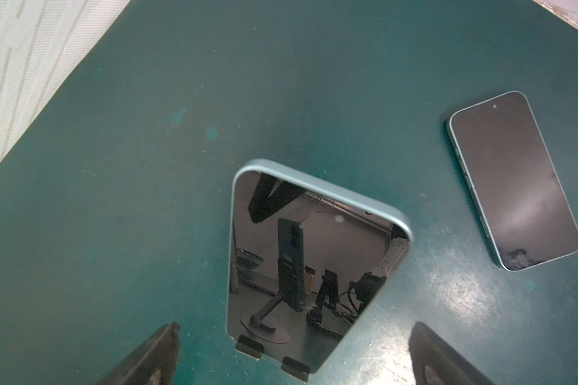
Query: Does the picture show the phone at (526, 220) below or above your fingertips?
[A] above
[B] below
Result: A
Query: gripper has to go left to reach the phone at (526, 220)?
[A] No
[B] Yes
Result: A
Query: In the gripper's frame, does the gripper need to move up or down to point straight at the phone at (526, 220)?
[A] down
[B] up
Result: A
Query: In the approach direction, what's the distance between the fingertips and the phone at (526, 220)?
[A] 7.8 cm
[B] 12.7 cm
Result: B
